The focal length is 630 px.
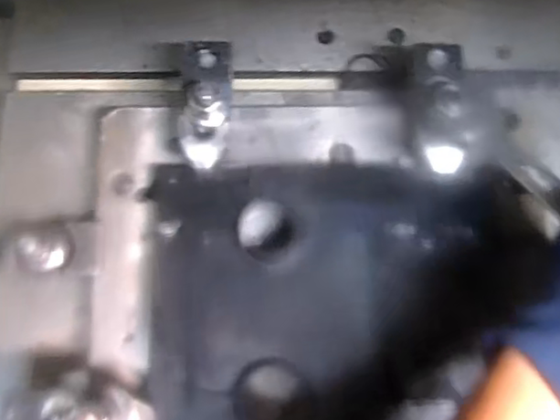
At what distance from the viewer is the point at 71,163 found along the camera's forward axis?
1.697ft

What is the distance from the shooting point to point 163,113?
492 mm

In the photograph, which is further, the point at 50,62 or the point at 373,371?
the point at 50,62

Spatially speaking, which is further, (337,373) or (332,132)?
(332,132)

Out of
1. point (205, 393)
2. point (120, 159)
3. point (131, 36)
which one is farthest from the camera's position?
point (131, 36)

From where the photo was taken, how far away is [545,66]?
55.3 centimetres

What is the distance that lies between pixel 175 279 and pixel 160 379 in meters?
0.068

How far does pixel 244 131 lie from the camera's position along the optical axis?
0.489 metres

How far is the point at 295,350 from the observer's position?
451 mm

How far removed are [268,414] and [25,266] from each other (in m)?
0.204

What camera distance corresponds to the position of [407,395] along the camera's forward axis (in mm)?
444

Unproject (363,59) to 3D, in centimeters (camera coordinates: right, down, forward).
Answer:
(7.1, -13.1, 54.6)

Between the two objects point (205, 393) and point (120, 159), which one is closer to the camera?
point (205, 393)

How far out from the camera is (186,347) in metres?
0.443

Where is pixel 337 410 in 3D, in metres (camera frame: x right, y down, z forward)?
(0.038, 0.137, 0.446)

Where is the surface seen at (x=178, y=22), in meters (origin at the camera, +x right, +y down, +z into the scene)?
(-0.091, -0.167, 0.547)

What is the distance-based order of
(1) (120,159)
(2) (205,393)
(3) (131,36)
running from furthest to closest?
(3) (131,36), (1) (120,159), (2) (205,393)

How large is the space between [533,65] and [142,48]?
339mm

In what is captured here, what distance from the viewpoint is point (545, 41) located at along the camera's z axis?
0.552 metres

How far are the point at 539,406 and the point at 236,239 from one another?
217 millimetres

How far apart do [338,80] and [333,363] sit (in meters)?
0.244

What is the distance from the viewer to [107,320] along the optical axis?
0.455 metres

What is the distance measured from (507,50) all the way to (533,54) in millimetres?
22
